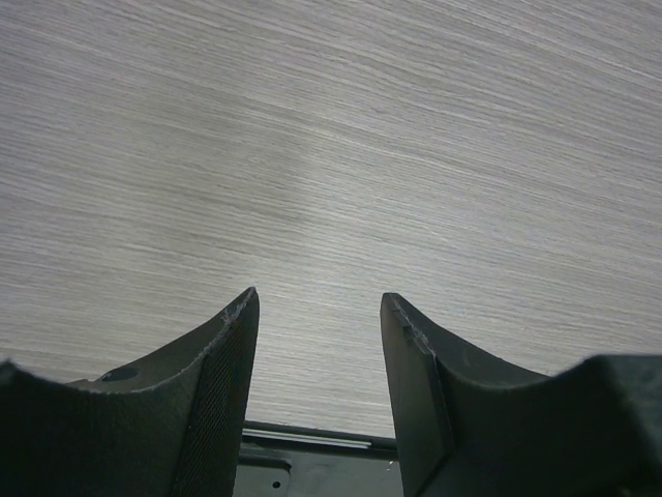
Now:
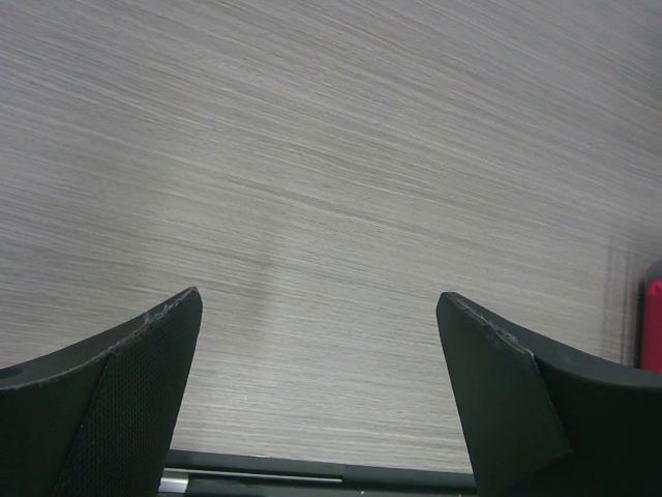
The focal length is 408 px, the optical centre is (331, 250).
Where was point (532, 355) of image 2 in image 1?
on the gripper
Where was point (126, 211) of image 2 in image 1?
[114, 150]
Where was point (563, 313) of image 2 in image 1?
out of view
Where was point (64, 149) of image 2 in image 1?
[24, 64]
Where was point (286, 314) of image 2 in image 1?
[315, 279]
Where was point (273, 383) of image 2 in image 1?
[298, 354]
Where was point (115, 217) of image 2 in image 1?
[101, 159]
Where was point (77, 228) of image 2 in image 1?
[57, 173]
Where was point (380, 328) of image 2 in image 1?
[432, 298]
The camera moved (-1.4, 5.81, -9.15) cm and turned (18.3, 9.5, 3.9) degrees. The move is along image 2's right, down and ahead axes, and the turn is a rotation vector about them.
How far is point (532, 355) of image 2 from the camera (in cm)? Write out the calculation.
In image 1: it moves with the camera, so can't triangulate
Depth ~ 8.7 cm
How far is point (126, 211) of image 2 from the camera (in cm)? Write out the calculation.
In image 1: (114, 150)
Lens distortion: small
Without the rotation = (114, 150) rotated by (-18.3, -9.5, -3.9) degrees = (21, 298)
Disparity in x = 21 - 126 = -105 px
Pixels from centre = 21 - 331 = -310 px
Depth = (focal length * move right - pixels from centre * move ahead) / disparity = (408 * (-1.4) - (-310) * (-9.15)) / (-105) = (-571.2 - 2836.5) / (-105) = -3407.7 / (-105) = 32.5 cm
